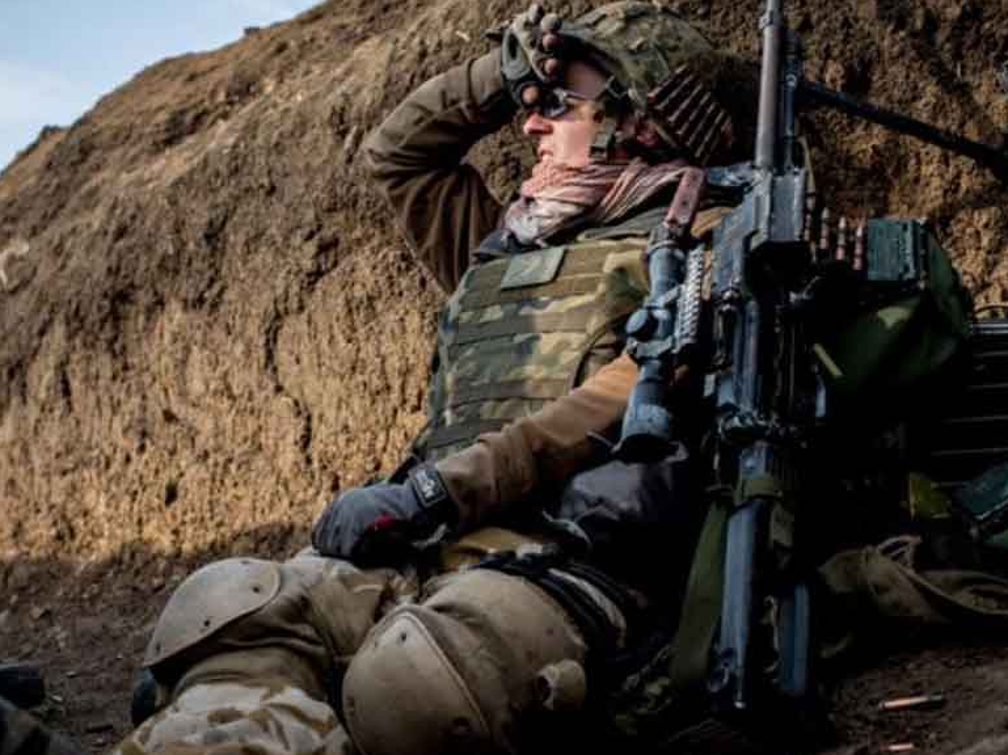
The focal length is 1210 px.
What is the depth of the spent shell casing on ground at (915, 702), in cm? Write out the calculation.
Opposite edges: (877, 705), (944, 699)
Physical size ~ 12.0 cm
Size in pixels = sqrt((944 - 877)**2 + (705 - 699)**2) = 67 px
Depth = focal length * physical size / size in pixels = 1210 * 12.0 / 67 = 216.7 cm
